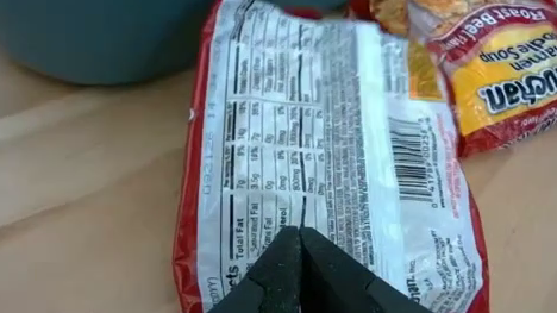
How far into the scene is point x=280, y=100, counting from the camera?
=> 13.0 cm.
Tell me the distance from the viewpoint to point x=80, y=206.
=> 12.0 cm.
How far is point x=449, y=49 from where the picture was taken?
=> 21.6 cm.
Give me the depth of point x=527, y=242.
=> 15.3 cm.
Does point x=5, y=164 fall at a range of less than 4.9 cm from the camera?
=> No.
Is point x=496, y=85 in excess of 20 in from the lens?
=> No.
